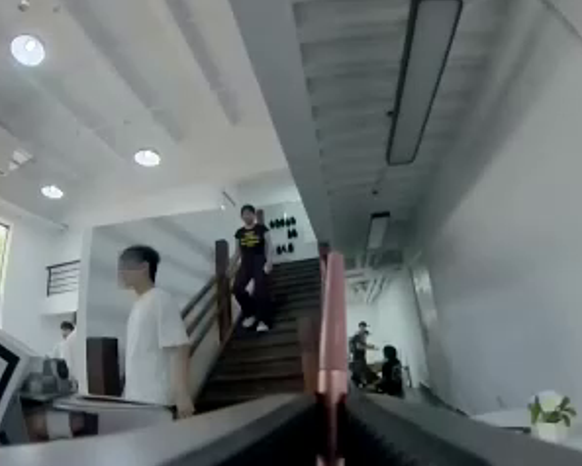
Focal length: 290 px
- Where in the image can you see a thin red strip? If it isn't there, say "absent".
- [328, 335]
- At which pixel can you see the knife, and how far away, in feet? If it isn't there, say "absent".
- absent
